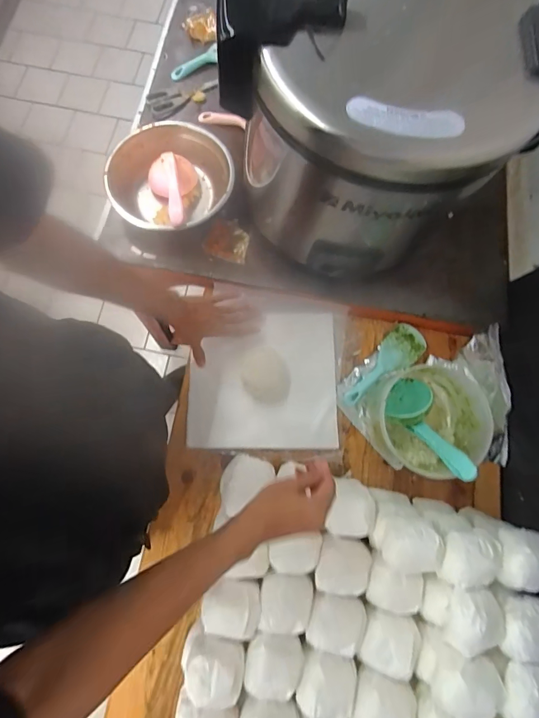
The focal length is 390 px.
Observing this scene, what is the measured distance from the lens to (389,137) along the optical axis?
1.321 ft

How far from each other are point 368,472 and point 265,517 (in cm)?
28.1

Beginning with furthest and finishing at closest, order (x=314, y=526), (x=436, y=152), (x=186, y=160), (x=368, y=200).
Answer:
1. (x=186, y=160)
2. (x=314, y=526)
3. (x=368, y=200)
4. (x=436, y=152)

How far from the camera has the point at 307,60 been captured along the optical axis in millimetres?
433

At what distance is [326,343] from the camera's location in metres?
0.754

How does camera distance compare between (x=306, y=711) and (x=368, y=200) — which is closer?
(x=368, y=200)

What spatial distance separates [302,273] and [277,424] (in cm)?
28.2

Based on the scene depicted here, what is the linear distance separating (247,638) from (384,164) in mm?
663

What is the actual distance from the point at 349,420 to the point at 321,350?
135mm

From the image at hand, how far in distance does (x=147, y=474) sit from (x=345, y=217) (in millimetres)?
480

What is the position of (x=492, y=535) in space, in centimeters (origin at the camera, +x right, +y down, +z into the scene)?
(32.5, 24.9, 64.4)

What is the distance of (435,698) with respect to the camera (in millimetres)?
619

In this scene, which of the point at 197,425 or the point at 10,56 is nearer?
the point at 197,425

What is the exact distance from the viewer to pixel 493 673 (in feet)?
1.982

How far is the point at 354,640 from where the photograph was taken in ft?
2.007

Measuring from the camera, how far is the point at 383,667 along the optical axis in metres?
0.626

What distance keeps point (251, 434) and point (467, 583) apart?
14.50 inches

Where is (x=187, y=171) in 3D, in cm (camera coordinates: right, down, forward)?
(-16.3, -37.2, 71.5)

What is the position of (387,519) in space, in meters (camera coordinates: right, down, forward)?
(0.174, 0.233, 0.645)

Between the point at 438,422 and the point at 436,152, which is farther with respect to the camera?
the point at 438,422

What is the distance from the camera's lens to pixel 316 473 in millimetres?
553

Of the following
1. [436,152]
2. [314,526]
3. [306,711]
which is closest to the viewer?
[436,152]

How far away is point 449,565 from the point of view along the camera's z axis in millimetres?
629
